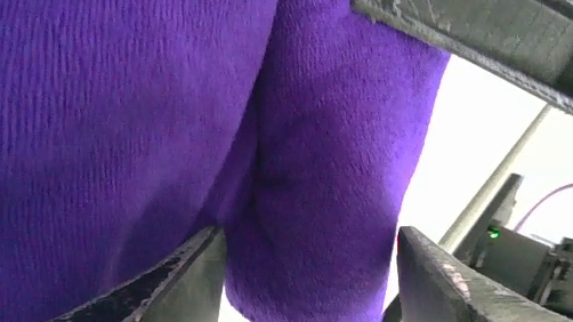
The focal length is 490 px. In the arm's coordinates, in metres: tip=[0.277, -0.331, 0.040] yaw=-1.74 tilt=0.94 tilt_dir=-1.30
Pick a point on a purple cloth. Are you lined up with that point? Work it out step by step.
Purple cloth: at (206, 80)
Where the gripper would land if lowered straight down: (309, 234)
Offset right in the picture ≈ -0.016 m
Offset up in the picture ≈ 0.049 m
Picture right, in the arm's axes = (cos(yaw), sin(yaw)) = (cos(-1.74), sin(-1.74)) = (-0.168, -0.986)
Picture up, in the arm's axes = (-sin(yaw), cos(yaw)) = (0.986, -0.168)
Move = offset right · picture right + offset up · picture up = -0.016 · (-0.168, -0.986) + 0.049 · (0.986, -0.168) = (0.051, 0.008) m
New position = tip + move = (0.277, -0.331) + (0.051, 0.008) = (0.328, -0.323) m
Distance to move = √(0.051² + 0.008²) = 0.052 m
Lined up (within 0.02 m)? 0.052 ≥ 0.02, so no
